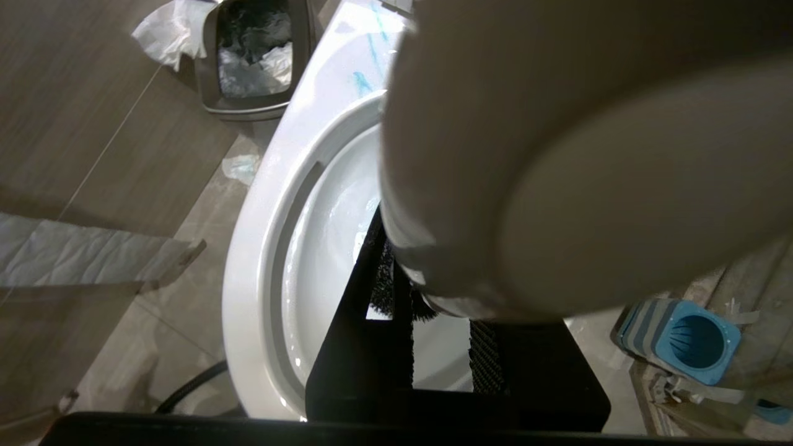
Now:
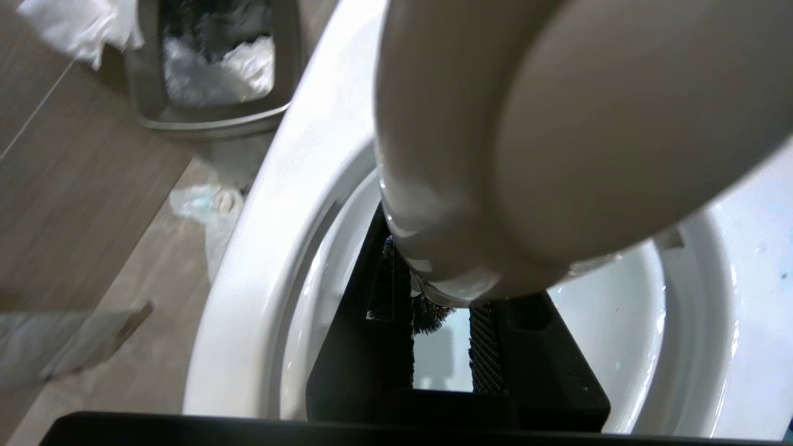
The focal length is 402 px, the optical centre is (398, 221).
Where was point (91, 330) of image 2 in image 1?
[167, 253]
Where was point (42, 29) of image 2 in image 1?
[145, 46]
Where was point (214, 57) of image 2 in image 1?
[254, 58]
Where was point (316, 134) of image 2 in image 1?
[304, 120]
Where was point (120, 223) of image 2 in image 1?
[186, 181]
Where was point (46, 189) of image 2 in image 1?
[140, 153]
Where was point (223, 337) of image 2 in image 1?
[246, 235]
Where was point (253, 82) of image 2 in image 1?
[281, 77]
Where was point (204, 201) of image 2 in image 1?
[246, 167]
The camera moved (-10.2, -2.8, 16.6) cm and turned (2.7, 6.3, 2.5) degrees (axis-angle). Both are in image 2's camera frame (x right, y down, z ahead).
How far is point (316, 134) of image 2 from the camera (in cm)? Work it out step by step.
In image 1: (304, 120)
Lens distortion: small
Without the rotation = (304, 120) rotated by (-2.7, -6.3, -2.5) degrees = (253, 142)
Parallax in x = 253 − 316 = -63 px
Pixels from centre = 253 − 398 = -145 px
Depth = (focal length × move right − pixels from centre × move ahead) ÷ parallax = (402 × (-10.2) − (-145) × 16.6) ÷ (-63) = (-4100.4 − (-2407)) ÷ (-63) = -1693.4 ÷ (-63) = 26.9 cm
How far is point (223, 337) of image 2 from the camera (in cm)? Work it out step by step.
In image 1: (246, 235)
Lens distortion: small
Without the rotation = (246, 235) rotated by (-2.7, -6.3, -2.5) degrees = (194, 263)
Parallax in y = 263 − 337 = -74 px
Pixels from centre = 263 − 221 = 42 px
Depth = (focal length × move down − pixels from centre × move ahead) ÷ parallax = (402 × (-2.8) − 42 × 16.6) ÷ (-74) = (-1125.6 − 697.2) ÷ (-74) = -1822.8 ÷ (-74) = 24.6 cm
